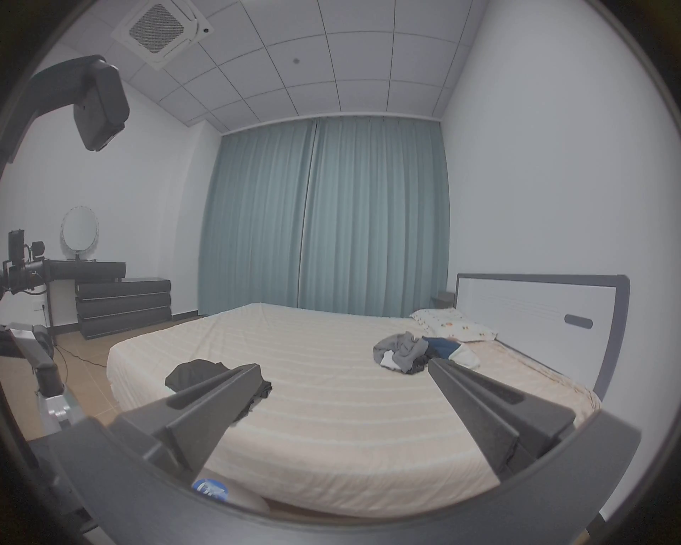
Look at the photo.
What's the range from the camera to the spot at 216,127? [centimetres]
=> 208.3cm or so.
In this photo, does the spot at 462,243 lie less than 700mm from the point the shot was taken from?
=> nope
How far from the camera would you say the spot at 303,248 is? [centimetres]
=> About 212.0cm.
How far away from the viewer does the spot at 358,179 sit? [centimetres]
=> The depth is 202.4cm.
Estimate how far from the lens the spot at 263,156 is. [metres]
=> It's 2.198m away.
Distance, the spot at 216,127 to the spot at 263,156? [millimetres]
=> Around 1118mm.
